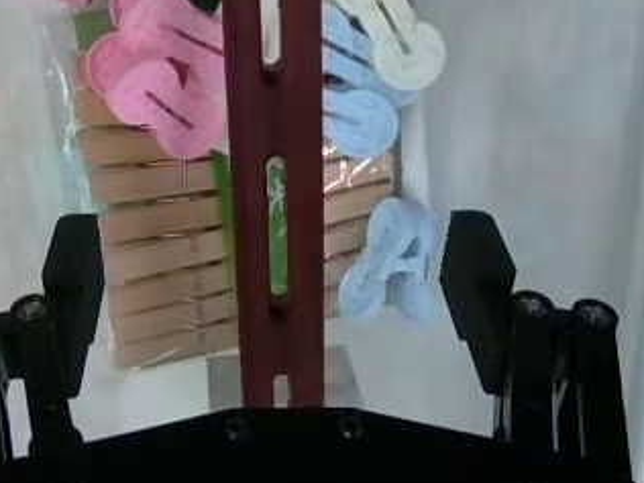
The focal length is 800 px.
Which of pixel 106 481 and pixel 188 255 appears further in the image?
pixel 188 255

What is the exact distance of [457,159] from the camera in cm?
35.3

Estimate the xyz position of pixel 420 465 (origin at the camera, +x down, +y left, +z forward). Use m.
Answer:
(0.032, -0.014, 0.124)

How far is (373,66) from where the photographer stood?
29.7 cm

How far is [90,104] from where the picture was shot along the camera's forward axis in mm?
286

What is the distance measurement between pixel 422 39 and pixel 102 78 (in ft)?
0.379

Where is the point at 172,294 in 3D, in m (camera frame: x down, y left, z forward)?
(0.021, 0.060, 0.320)

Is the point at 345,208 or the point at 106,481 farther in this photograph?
the point at 345,208

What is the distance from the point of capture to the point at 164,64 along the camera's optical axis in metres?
0.261

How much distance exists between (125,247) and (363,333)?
12.4 cm

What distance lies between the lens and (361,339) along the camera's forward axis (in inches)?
14.94

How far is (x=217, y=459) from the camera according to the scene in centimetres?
12.2

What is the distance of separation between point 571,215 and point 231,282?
0.155 m

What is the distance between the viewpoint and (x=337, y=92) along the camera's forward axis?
11.81 inches

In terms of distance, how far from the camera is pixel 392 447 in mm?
126

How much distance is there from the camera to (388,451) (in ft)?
0.410

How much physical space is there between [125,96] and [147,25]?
1.00 inches

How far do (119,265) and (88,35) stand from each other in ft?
0.295

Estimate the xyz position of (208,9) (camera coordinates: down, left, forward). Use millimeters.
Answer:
(-80, 39, 269)
